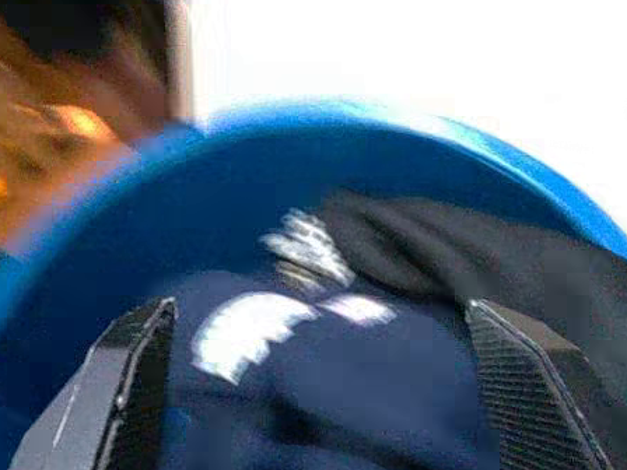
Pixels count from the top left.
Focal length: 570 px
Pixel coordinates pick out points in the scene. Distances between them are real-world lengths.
A straight line from the spot at (3, 295) to the spot at (528, 420) would be 23.0 centimetres long.
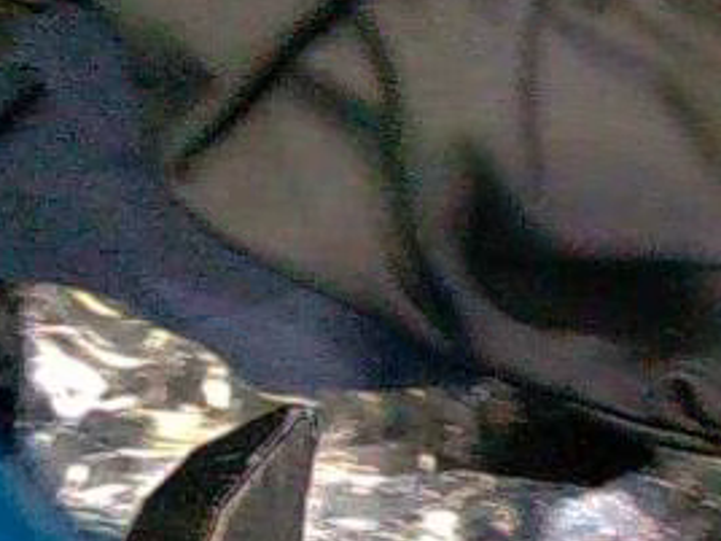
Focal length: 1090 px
A straight line from the spot at (582, 380) to the spot at (329, 240) would be 5.5 centimetres long.
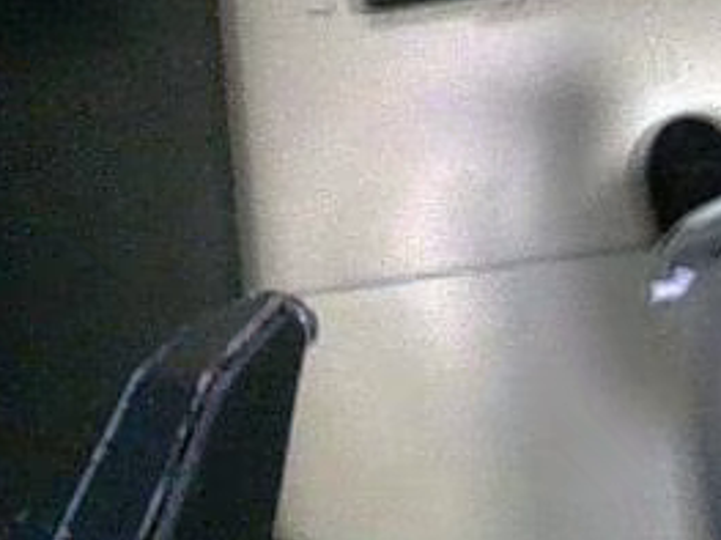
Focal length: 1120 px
A straight line from the spot at (516, 344) to the spot at (711, 119) would be 17.8 centimetres long.
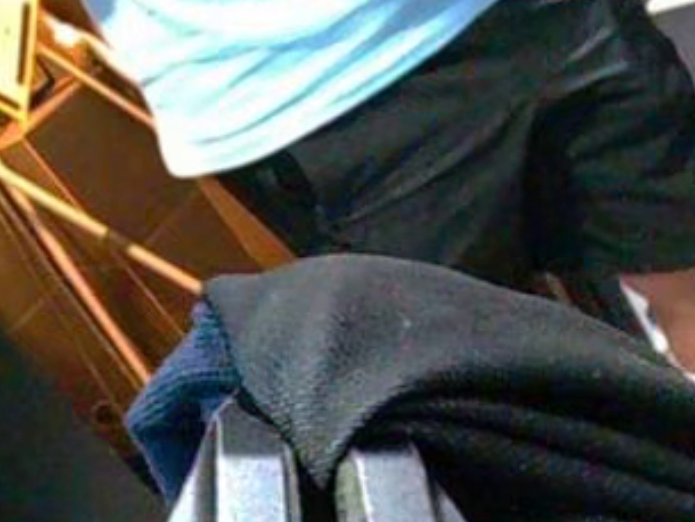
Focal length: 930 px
A straight line from the spot at (671, 67) to the spot at (671, 80) would be 1.2 centimetres long.
